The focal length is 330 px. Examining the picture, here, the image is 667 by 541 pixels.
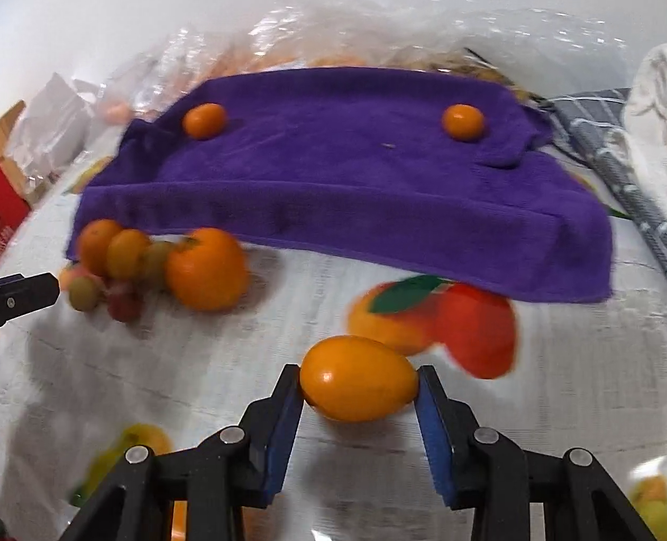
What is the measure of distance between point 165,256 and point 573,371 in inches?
8.48

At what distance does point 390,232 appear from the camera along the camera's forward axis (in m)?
0.157

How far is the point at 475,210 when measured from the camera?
0.138 metres

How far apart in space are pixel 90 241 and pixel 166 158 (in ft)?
0.411

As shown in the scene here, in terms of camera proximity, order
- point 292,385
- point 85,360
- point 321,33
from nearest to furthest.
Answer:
point 292,385 < point 85,360 < point 321,33

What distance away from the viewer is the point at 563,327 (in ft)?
0.436

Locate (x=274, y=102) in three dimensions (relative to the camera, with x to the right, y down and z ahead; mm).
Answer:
(-64, -177, 306)

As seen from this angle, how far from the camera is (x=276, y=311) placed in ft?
0.519

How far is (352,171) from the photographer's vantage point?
21.5 cm

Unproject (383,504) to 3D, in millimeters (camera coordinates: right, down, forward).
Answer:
(17, 87, 98)

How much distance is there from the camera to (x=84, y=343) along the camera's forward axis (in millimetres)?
157

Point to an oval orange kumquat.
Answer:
[359,379]

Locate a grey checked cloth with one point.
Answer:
[659, 228]

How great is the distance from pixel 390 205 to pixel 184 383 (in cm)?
13.0

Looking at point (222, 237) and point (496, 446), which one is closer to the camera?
point (496, 446)

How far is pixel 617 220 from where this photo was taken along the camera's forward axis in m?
0.176

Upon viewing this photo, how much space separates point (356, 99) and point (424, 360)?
26.1 centimetres

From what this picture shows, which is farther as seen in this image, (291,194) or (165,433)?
(291,194)

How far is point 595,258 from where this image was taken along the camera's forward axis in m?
0.135
